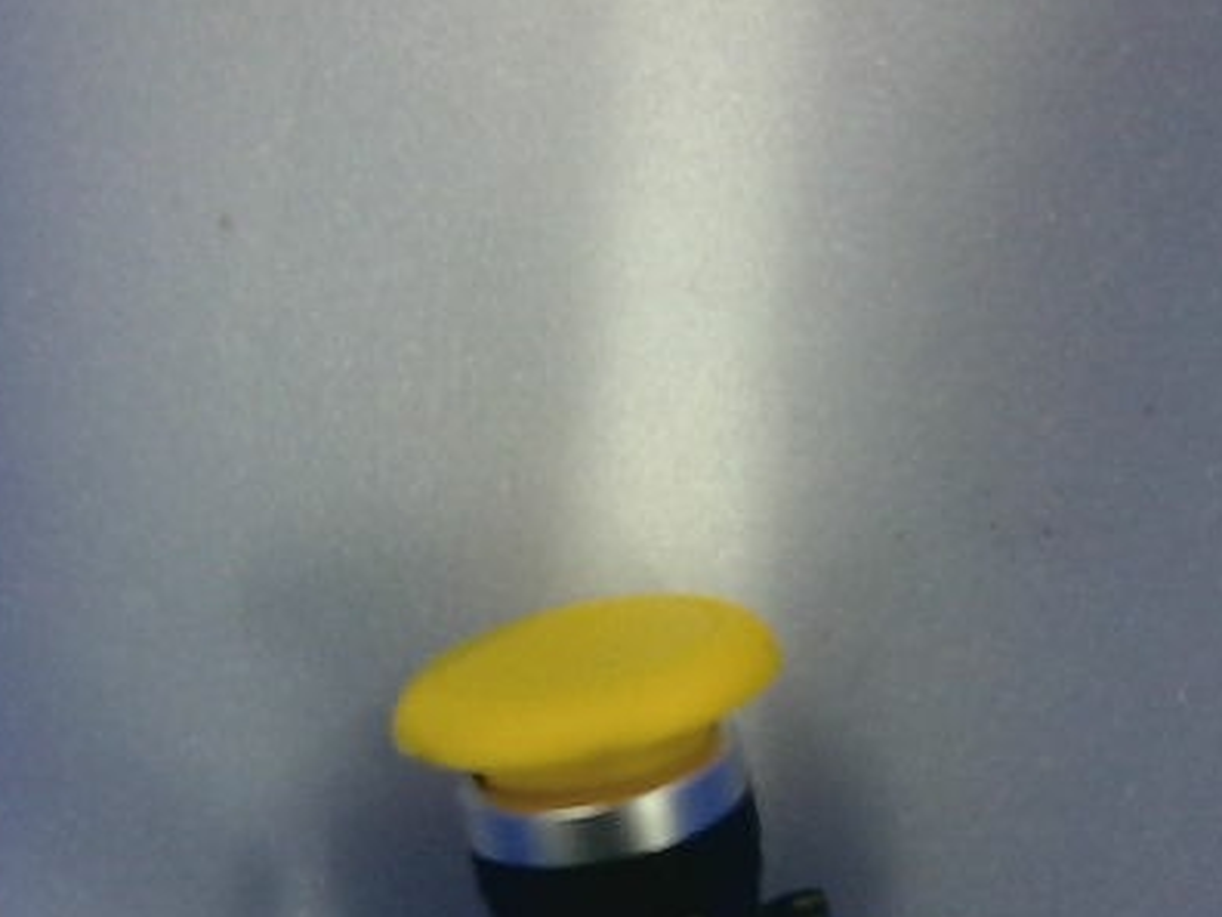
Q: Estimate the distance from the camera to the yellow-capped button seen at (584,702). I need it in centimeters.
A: 13.7 centimeters
